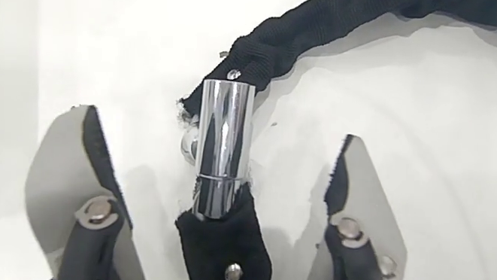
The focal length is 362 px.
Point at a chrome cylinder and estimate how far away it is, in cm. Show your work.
Location: (222, 145)
Edges: (216, 219), (229, 80)
Apparent size = √((229 - 216)² + (219 - 80)²) = 140 px
Actual size ≈ 4.5 cm
Distance = focal length × actual size / apparent size = 362 × 4.5 / 140 = 11.6 cm
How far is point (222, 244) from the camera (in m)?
0.113
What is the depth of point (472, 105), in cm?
15.2
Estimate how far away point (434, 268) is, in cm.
13.2
